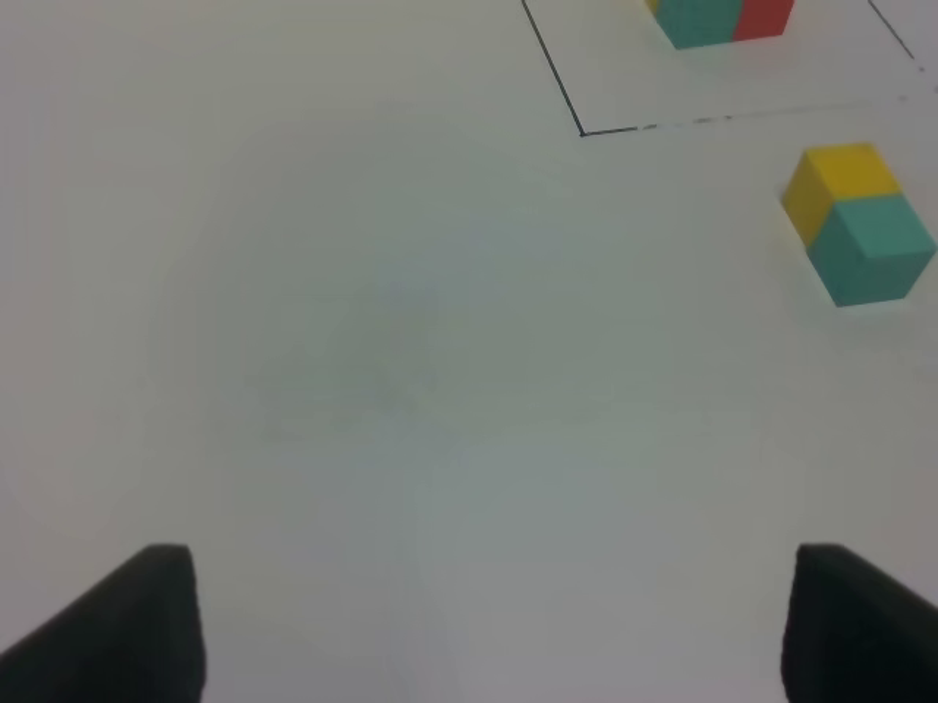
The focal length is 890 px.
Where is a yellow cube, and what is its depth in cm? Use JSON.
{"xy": [844, 172], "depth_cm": 47.0}
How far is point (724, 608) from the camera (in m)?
0.370
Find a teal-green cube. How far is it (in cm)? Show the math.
Pixel: (871, 252)
Edges: (865, 199), (878, 300)
Span in the image = √((878 − 865)² + (300 − 199)²) = 102 px
Physical span ≈ 5.3 cm
Depth = focal length × physical span ÷ span in the image = 890 × 5.3 ÷ 102 = 46.2 cm
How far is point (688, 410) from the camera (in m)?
0.426
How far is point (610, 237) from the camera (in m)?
0.490
